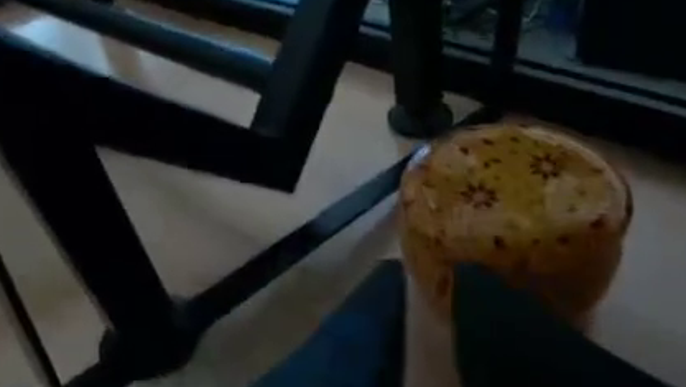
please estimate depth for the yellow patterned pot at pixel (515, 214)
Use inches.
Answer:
5.1
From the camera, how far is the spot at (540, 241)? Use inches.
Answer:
4.9
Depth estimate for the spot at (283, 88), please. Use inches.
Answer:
6.8
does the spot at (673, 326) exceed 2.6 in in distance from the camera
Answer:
yep
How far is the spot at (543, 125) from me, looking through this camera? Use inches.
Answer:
9.6
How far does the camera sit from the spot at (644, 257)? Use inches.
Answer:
6.9
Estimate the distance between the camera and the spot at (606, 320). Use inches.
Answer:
6.2
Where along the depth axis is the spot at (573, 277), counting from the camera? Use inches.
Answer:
5.0
